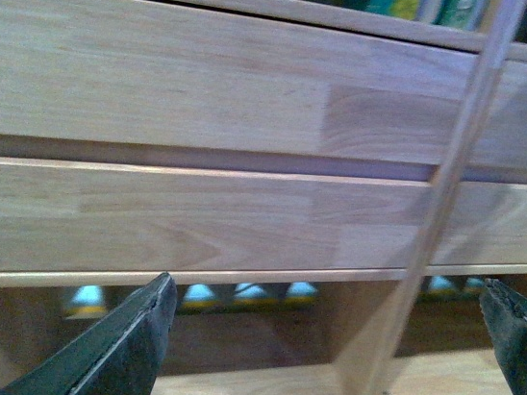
To center on the drawers at pixel 225,100, the arm must translate left.
Depth-wise, along the approach, the drawers at pixel 225,100 lies in front of the fingers by 29.8 cm.
